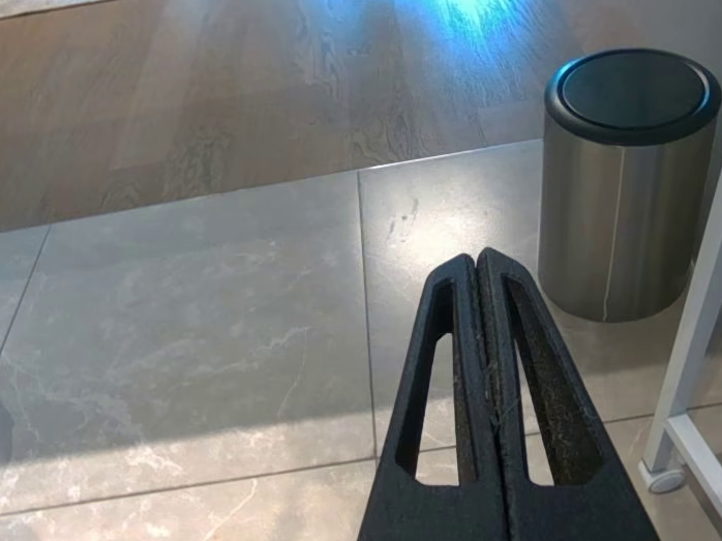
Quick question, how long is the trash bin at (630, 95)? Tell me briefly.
My estimate is 0.357m.
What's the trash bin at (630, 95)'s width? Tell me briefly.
Something like 0.195m.
